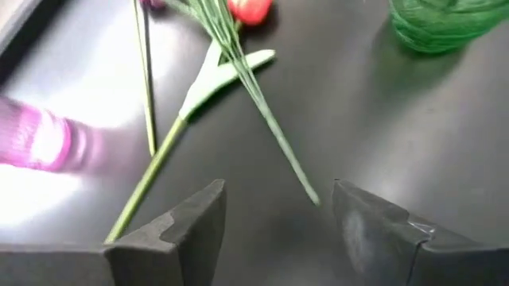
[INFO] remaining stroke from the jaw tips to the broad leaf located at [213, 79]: 13.2 cm
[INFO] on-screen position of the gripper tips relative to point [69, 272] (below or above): Above
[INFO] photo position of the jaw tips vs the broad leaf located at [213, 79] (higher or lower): Lower
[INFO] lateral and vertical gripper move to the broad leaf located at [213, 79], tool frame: Left 4.8 cm, up 3.3 cm
